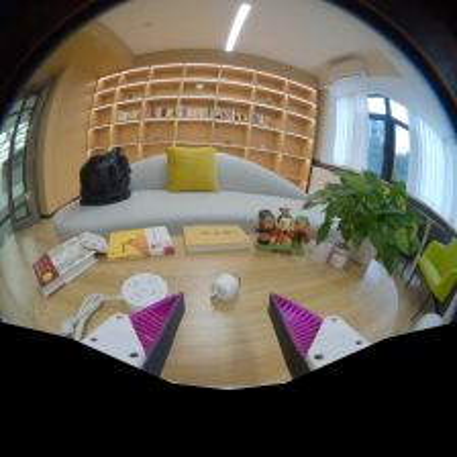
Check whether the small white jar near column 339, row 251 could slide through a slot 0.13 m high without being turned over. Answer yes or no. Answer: Yes
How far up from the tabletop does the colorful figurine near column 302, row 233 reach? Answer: It's 0.103 m tall.
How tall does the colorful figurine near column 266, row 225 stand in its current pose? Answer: I'd say 0.107 m.
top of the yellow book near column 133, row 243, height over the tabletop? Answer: Its top is 0.017 m up.
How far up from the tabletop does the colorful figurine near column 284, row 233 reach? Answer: Its top is 0.117 m up.
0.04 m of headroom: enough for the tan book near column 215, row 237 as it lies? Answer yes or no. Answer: Yes
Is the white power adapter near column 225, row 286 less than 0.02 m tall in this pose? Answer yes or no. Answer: No
